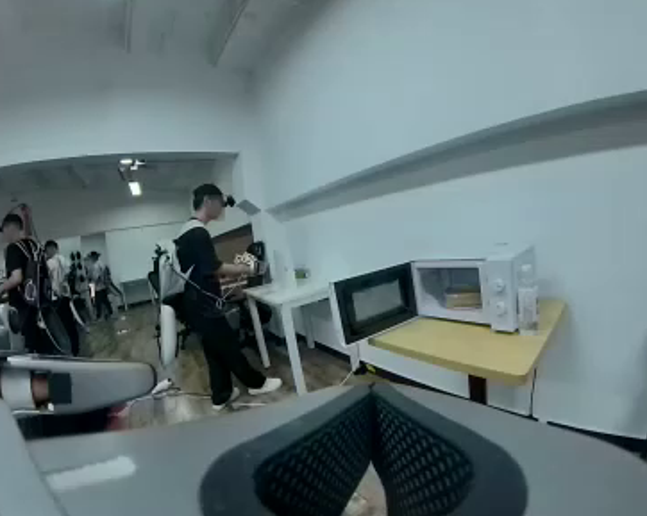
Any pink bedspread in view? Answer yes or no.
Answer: no
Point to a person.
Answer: x=210, y=290
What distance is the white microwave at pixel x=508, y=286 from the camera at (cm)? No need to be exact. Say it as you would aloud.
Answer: seventy-two centimetres
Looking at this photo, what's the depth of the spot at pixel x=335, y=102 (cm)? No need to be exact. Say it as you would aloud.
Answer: one hundred seventy-one centimetres
